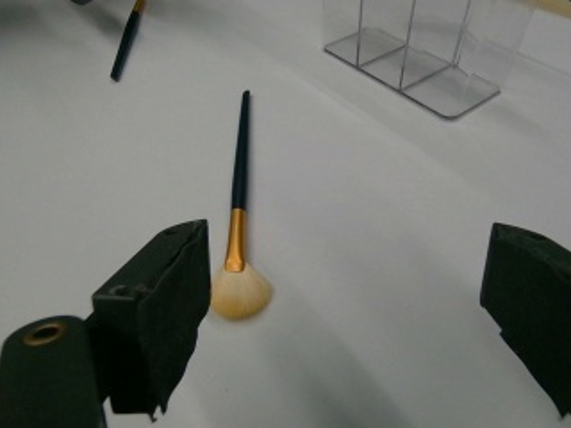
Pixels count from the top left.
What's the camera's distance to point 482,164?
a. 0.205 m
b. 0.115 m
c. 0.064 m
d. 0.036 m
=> a
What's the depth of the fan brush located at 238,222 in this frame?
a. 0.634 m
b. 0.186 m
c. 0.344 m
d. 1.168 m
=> b
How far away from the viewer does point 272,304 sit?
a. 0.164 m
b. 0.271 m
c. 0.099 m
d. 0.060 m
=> a
